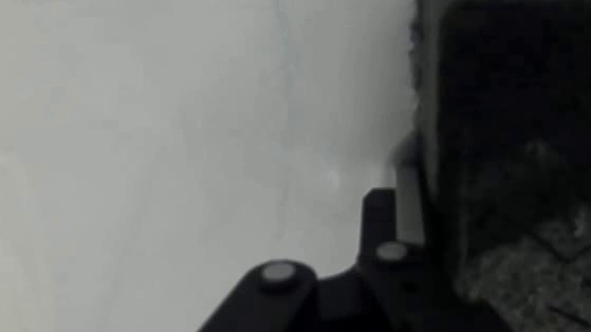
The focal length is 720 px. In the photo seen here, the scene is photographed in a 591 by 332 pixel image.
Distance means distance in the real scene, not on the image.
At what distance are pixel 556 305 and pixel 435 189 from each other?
0.033 meters

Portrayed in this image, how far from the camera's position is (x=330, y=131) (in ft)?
0.512

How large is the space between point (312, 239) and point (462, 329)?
0.235ft

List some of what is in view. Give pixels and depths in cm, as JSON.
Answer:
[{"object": "eraser", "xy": [571, 143], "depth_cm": 12.4}]

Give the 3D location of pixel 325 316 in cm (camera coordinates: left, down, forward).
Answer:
(-0.5, 2.4, 11.8)

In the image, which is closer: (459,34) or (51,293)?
(459,34)

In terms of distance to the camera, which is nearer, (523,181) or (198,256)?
(523,181)

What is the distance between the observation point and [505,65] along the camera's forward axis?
0.390 feet

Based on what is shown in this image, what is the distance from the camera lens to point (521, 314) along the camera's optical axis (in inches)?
5.36

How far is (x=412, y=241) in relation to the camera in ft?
0.414

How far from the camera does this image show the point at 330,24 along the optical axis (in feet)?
0.477

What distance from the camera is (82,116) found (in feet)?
0.492

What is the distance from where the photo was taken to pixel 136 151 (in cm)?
15.4

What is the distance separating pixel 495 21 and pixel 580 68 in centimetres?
1.8

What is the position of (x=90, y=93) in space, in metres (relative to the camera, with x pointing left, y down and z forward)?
(0.040, -0.014, 0.148)

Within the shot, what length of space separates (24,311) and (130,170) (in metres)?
0.041

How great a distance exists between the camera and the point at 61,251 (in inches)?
6.41

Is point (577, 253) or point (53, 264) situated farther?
point (53, 264)
